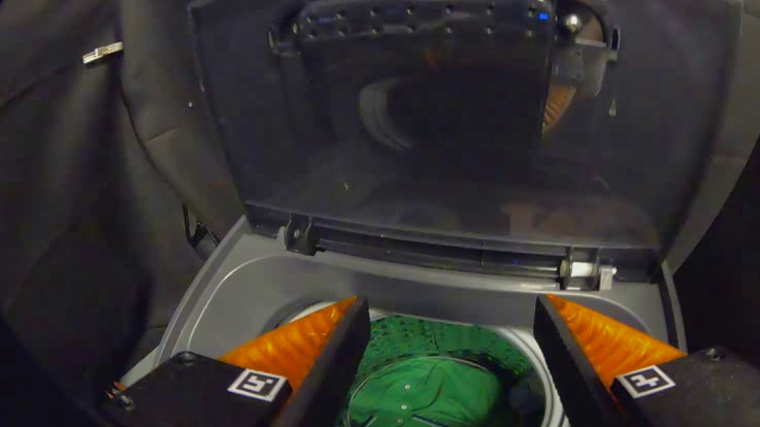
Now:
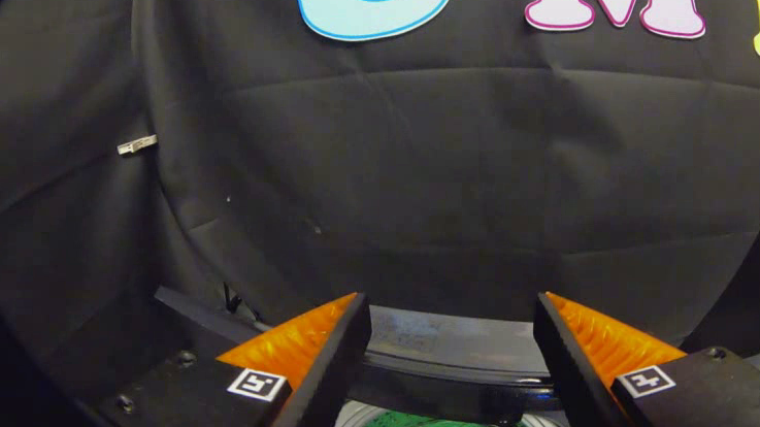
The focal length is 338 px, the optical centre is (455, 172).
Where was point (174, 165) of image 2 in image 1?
[138, 72]
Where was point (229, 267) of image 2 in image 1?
[189, 186]
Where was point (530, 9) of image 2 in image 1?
out of view
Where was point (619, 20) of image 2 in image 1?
out of view
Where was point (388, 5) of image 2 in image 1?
out of view
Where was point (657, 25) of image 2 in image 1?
out of view
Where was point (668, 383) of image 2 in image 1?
on the gripper
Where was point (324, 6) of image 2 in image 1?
out of view
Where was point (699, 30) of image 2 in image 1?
out of view
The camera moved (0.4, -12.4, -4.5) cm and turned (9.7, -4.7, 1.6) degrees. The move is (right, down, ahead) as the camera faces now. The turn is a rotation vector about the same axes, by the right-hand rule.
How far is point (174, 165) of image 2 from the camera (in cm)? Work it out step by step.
Same point in image 1: (138, 72)
Lens distortion: too large to triangulate
Depth by eye: about 60.8 cm
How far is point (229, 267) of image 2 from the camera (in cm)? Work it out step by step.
Same point in image 1: (189, 186)
Lens distortion: too large to triangulate
Depth by eye: about 73.5 cm
